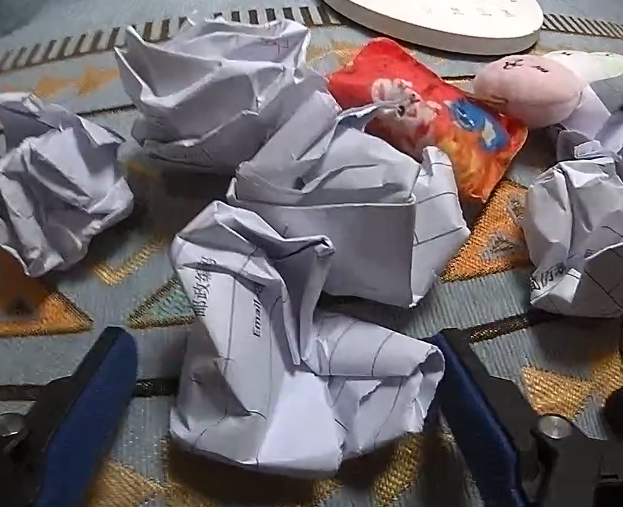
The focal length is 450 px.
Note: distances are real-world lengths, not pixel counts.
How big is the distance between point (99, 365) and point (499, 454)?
0.281 feet

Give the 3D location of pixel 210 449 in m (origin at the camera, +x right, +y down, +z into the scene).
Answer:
(-0.021, 0.043, 0.091)

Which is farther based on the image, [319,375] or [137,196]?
[137,196]

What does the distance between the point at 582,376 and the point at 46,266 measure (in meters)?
0.168

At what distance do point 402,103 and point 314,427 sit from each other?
0.374ft

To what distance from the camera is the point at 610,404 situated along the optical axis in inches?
4.52

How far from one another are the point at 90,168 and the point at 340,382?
0.092 m

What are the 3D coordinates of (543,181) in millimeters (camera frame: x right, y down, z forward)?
(74, -21, 128)

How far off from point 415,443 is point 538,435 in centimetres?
4.4

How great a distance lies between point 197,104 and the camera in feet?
0.373

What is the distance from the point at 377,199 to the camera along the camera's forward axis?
0.339 feet

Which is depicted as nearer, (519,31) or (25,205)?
(25,205)

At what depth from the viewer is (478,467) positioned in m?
0.085

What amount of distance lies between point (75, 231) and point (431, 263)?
10.2 centimetres

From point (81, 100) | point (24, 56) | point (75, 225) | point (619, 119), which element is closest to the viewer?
point (75, 225)

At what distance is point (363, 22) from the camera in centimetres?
22.0

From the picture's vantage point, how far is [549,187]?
0.126 meters

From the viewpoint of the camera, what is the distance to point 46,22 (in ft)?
0.743

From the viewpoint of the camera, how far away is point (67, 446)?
7.2 centimetres

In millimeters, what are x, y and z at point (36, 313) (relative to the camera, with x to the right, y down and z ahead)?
(-86, 21, 124)

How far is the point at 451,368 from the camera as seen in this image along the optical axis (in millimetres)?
104

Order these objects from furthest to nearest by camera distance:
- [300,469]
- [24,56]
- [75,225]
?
[24,56] → [75,225] → [300,469]

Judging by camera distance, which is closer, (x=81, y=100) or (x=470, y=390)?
(x=470, y=390)
